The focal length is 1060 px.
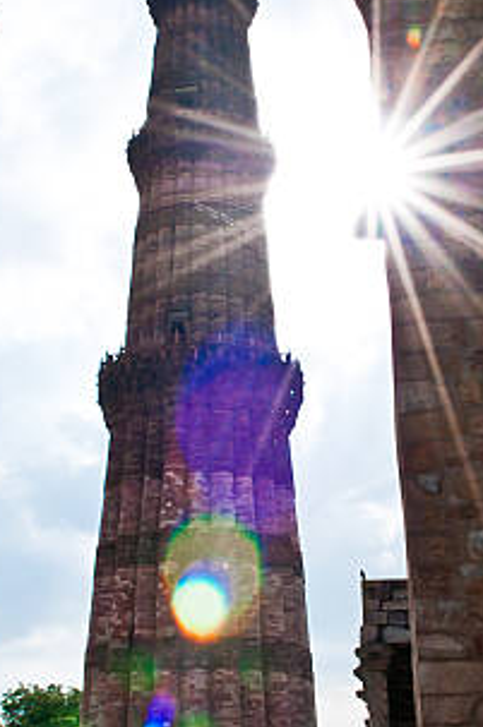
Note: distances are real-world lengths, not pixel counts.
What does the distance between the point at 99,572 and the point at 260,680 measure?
4.51 meters

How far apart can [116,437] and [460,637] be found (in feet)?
70.2

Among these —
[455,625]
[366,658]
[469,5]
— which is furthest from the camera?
[366,658]

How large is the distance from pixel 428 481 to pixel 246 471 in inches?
780

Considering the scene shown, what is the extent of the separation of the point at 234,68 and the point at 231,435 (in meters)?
10.7

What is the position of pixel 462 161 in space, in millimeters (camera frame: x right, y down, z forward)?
(1088, -990, 5322)

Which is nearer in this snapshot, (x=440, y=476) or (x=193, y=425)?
(x=440, y=476)

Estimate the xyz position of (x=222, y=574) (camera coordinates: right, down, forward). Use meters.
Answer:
(-0.42, 4.66, 23.12)

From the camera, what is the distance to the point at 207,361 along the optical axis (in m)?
25.0

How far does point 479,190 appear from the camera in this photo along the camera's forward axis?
5272mm

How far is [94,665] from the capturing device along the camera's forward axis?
2305 centimetres

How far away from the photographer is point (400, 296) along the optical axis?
5.11 metres

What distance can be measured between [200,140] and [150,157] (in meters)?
1.39

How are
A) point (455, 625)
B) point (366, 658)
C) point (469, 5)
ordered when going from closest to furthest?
point (455, 625)
point (469, 5)
point (366, 658)

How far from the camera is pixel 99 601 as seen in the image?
23.7 metres

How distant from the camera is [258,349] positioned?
2549 cm

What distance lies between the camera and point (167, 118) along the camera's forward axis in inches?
1102

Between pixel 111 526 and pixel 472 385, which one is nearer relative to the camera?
pixel 472 385

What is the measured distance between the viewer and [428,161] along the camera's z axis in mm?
5383

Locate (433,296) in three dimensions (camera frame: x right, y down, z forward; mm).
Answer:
(909, -314, 5070)

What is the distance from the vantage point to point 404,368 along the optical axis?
4.93 metres

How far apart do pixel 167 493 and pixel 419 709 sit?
1977cm

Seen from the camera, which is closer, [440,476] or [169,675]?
[440,476]
